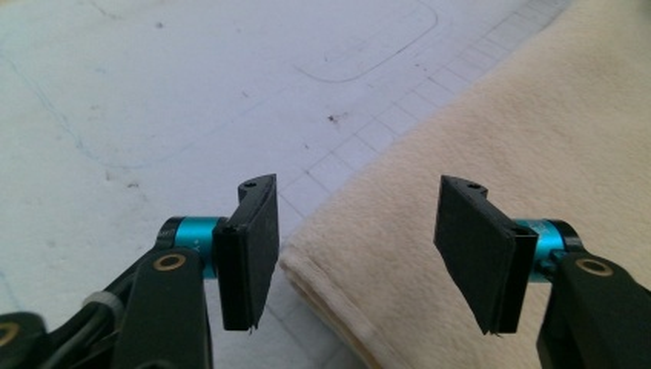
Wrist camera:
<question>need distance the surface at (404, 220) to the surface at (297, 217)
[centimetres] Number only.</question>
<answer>5.1</answer>
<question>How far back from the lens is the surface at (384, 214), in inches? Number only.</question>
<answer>5.9</answer>
